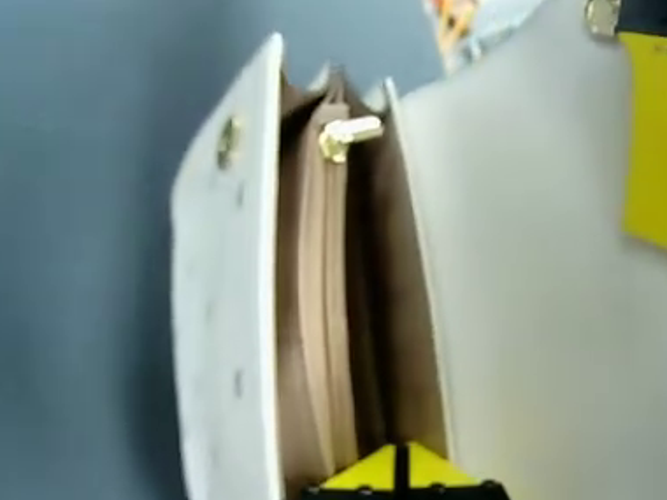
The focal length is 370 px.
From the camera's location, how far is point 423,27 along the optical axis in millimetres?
514

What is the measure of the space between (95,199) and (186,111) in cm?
8.0

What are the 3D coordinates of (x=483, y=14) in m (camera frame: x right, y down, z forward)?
(1.227, -2.233, 2.741)

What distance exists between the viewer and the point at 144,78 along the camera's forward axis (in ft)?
0.625

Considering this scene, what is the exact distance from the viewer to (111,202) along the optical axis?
6.56 inches

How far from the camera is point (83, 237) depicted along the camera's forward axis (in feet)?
0.501

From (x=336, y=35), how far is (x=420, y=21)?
0.864ft

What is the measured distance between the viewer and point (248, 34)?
10.06 inches

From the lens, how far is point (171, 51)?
0.206 metres

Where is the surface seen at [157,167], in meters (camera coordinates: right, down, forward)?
(-0.099, -0.048, 0.189)

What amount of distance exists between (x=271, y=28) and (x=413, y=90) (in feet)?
0.696

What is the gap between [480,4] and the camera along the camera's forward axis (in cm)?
262.0

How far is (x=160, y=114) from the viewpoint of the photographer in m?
0.195

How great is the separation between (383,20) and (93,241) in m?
0.428

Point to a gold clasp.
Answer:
(348,135)
